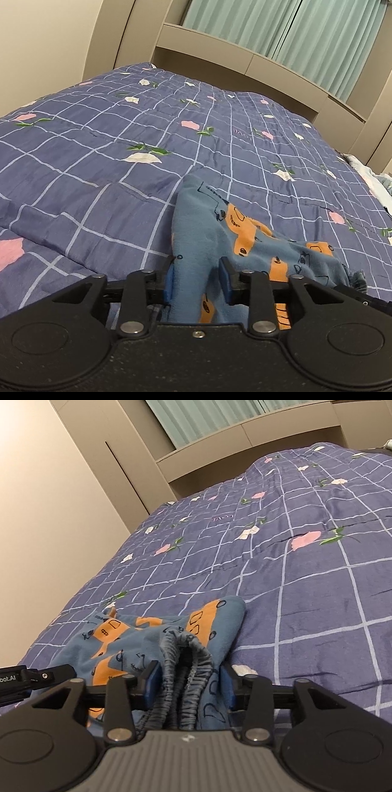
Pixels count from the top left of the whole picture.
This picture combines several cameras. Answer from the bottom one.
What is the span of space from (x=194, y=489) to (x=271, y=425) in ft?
2.77

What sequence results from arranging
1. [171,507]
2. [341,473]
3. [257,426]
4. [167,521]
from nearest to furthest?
1. [341,473]
2. [167,521]
3. [171,507]
4. [257,426]

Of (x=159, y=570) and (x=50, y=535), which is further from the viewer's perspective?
(x=50, y=535)

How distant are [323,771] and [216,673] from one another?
92 mm

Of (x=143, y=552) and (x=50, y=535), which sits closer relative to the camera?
(x=143, y=552)

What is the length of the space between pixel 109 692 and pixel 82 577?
163.3cm

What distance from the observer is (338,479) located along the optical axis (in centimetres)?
39.6

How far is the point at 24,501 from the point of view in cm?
115.9

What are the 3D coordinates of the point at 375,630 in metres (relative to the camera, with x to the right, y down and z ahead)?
(0.122, 0.021, 0.124)

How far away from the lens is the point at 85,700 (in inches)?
2.98

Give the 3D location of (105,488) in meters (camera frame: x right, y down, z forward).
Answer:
(-0.775, -0.949, 1.782)

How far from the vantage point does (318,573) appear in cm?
19.6

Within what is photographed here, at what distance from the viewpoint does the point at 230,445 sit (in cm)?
137.5

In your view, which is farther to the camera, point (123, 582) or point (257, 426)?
point (257, 426)

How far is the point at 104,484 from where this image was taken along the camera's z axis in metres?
1.76

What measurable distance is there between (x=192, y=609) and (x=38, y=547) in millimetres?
1432

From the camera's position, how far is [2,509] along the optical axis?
39.99 inches

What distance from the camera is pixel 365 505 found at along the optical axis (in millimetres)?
265

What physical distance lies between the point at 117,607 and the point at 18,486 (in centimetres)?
149.3

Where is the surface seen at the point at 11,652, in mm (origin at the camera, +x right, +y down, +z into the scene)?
(-1032, 300, 980)

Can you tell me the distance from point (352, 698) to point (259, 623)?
0.10 m

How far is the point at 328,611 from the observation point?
0.16m

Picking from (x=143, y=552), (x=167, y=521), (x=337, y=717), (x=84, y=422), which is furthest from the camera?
(x=84, y=422)
